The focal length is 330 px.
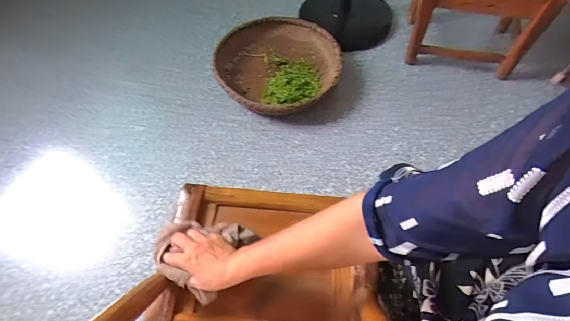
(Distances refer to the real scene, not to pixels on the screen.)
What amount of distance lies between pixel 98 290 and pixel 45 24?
154.4 cm

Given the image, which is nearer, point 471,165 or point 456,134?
point 471,165

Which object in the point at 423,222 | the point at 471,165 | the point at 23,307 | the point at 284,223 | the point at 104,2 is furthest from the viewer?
the point at 104,2

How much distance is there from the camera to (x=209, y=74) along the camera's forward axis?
3.820ft

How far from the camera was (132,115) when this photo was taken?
1.065m

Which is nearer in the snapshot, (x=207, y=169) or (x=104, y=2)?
(x=207, y=169)

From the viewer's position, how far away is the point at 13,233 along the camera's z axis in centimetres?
87.9

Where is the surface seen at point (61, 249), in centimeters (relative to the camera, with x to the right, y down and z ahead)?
(-59.4, 23.6, 86.6)

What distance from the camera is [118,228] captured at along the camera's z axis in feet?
2.923

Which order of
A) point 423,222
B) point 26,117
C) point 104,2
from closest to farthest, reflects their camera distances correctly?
1. point 423,222
2. point 26,117
3. point 104,2

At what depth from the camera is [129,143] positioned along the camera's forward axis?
3.325 ft

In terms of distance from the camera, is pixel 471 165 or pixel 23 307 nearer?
pixel 471 165

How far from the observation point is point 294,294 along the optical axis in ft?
1.759

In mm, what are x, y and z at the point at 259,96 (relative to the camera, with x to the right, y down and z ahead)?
(-84, -210, 1091)

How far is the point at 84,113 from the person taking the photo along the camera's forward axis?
1.057m

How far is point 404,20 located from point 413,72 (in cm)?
24.0

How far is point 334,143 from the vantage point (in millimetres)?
1014

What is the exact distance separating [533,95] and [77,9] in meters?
2.039

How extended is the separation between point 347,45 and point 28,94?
1.226 m

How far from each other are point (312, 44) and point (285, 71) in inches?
5.60

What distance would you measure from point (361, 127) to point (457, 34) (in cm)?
56.8

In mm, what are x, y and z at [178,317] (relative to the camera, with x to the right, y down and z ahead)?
(-166, 244, 514)

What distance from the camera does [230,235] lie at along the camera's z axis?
22.09 inches
